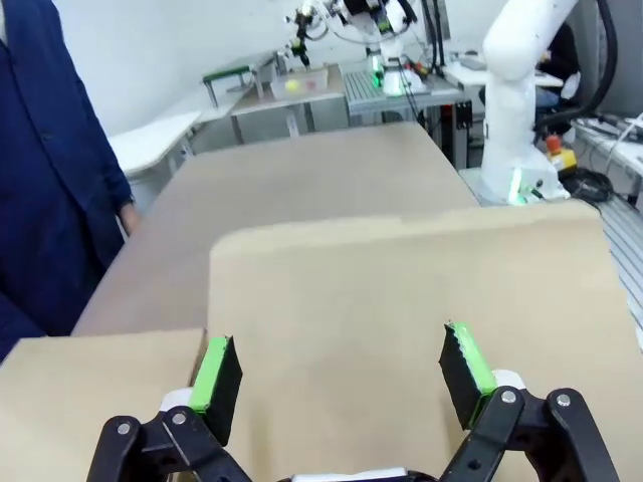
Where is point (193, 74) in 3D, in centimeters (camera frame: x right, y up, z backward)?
(-113.8, 152.4, -285.6)

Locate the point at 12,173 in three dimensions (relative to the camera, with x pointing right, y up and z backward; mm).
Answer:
(-433, 103, -370)

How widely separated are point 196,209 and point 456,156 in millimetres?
1716

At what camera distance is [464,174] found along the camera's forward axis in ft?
2.760

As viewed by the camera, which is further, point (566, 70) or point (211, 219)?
point (566, 70)

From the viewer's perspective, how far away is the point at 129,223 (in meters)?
0.689

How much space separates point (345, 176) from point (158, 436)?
59.5cm

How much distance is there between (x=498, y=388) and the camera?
94 mm

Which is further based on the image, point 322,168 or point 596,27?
point 596,27

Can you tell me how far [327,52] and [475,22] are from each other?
1.302 m

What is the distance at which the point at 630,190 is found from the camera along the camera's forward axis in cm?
69.9

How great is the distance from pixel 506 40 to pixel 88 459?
75.5 centimetres

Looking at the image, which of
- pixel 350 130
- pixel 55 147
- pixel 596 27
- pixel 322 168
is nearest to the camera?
pixel 55 147

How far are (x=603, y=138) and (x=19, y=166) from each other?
48.24 inches

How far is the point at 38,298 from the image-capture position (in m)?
0.432

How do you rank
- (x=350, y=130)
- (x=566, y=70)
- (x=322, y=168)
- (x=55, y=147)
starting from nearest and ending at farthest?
(x=55, y=147) → (x=322, y=168) → (x=350, y=130) → (x=566, y=70)

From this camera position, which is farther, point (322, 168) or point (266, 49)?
point (266, 49)

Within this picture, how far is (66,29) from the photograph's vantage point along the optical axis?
151.3 cm

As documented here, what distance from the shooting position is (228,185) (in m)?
0.697

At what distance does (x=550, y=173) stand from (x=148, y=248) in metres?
0.819

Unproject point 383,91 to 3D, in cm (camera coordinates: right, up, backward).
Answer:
(30.9, 77.4, -169.7)

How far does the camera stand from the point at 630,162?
1.985 ft

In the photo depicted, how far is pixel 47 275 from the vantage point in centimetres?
45.0
